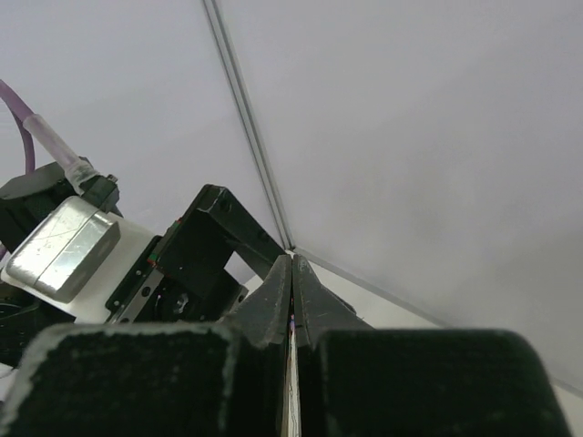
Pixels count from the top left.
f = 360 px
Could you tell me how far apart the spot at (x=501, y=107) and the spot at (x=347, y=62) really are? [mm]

258 millimetres

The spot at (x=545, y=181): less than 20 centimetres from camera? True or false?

false

